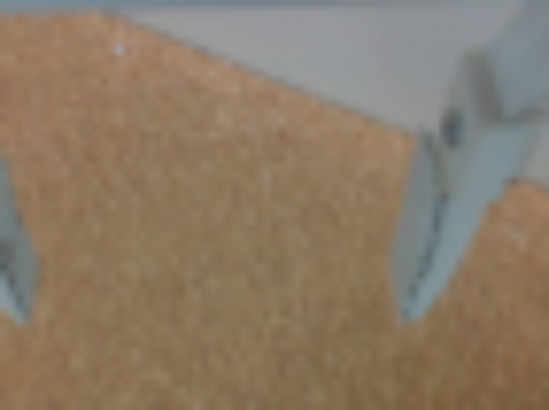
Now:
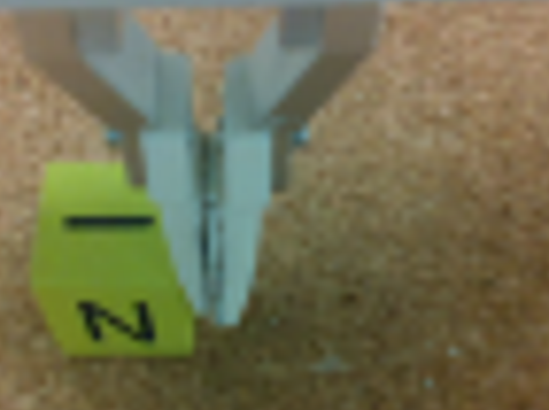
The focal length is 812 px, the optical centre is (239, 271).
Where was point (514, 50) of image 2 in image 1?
out of view
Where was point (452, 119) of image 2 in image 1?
out of view
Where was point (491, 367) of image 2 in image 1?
out of view
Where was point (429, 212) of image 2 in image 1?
out of view
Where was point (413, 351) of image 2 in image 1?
out of view
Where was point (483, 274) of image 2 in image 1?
out of view
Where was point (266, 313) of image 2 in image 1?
out of view
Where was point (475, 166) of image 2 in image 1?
out of view
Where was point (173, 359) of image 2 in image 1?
out of view
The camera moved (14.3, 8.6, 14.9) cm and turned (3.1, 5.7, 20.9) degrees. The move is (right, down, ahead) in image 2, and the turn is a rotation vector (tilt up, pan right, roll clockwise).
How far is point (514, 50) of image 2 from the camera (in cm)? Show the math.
Match in image 1: out of view, so can't triangulate
Depth by eye ≈ 25.6 cm
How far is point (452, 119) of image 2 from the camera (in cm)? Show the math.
Match in image 1: out of view, so can't triangulate
Depth by eye ≈ 24.2 cm
